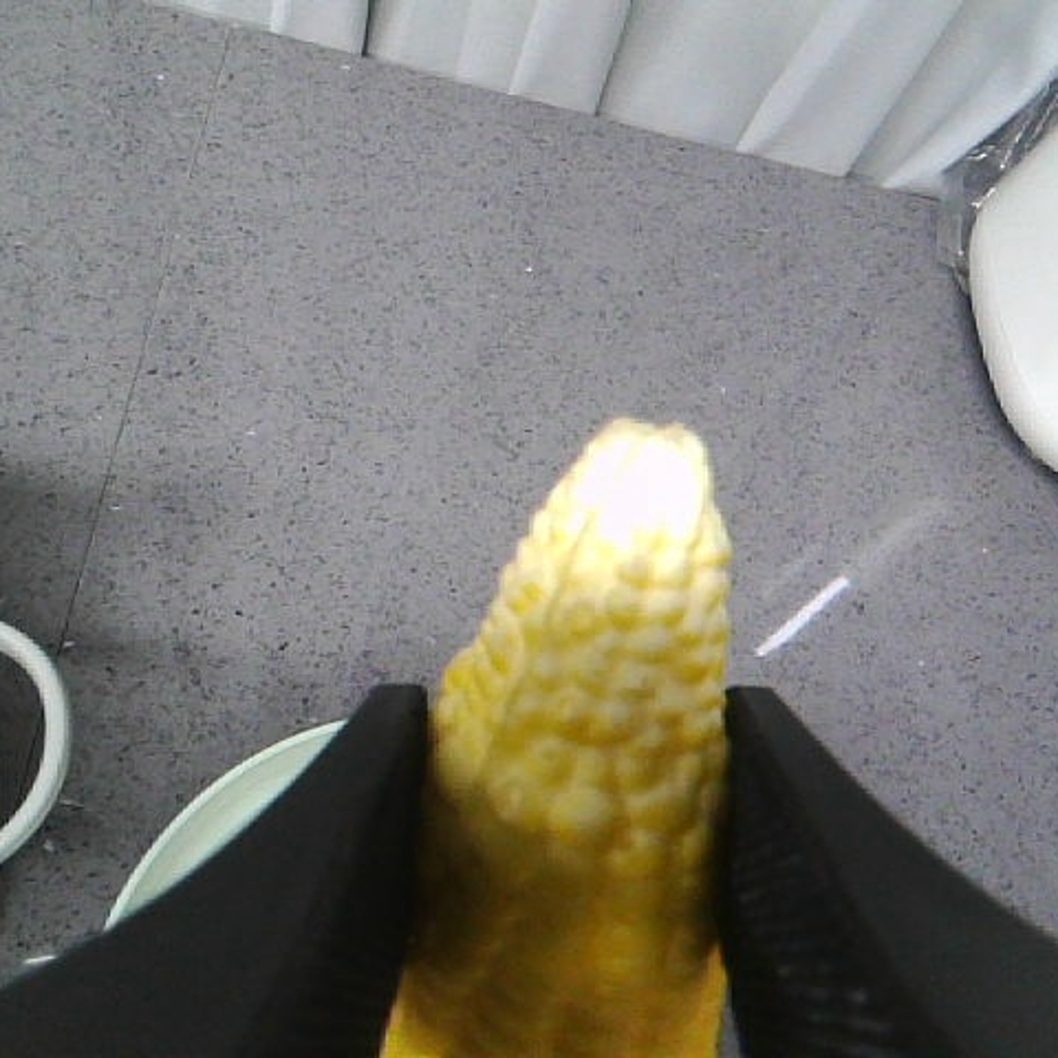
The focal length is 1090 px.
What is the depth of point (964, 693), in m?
0.502
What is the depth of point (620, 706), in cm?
10.1
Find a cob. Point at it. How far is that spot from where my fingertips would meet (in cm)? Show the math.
Where the fingertips would meet: pixel (578, 767), depth ≈ 12.0 cm
Cob: pixel (574, 787), depth ≈ 10.1 cm
Forward = object depth − fingertip depth = 10.1 − 12.0 = -1.9 cm
Right of the fingertips ≈ 0.0 cm
Down from the fingertips ≈ -0.3 cm
Distance = √(forward² + right² + down²) = √((-1.9)² + 0.0² + (-0.3)²) = 1.9 cm
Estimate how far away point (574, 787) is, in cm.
10.1
